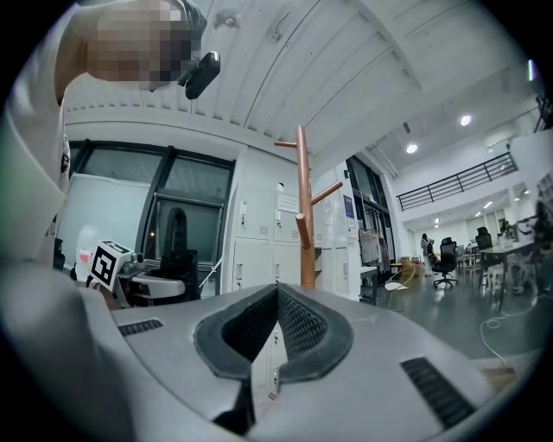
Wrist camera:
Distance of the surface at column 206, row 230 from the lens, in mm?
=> 1531 millimeters.
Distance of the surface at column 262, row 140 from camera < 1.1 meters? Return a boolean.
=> false
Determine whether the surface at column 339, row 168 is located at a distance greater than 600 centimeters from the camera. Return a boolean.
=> false
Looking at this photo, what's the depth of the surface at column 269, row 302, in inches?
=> About 4 inches from the camera.
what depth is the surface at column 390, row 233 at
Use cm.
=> 438 centimeters, roughly.
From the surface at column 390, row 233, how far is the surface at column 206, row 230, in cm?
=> They're about 630 centimeters apart.
